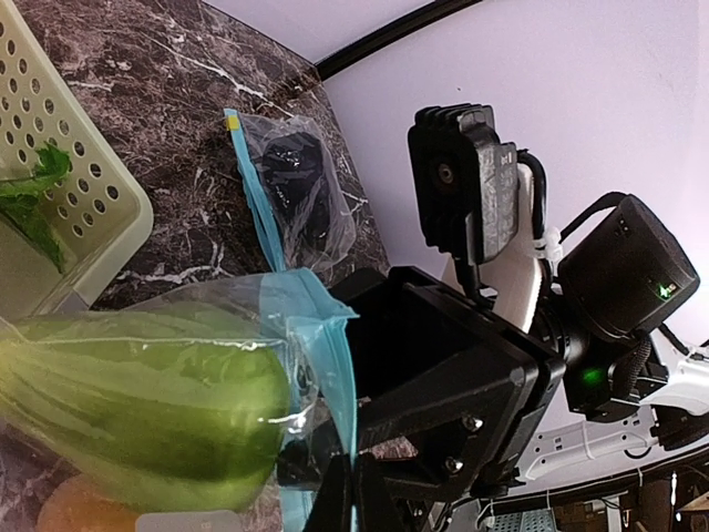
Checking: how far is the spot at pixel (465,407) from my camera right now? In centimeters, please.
About 10.8 cm from the camera.

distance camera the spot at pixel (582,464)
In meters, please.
Its depth is about 0.597 m.

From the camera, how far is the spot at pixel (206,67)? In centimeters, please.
The depth is 37.7 cm.

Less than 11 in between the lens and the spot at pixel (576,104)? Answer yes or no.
no

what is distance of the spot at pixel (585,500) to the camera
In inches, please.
Depth: 22.5 in.

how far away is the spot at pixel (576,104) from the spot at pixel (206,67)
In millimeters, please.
602 mm or so.

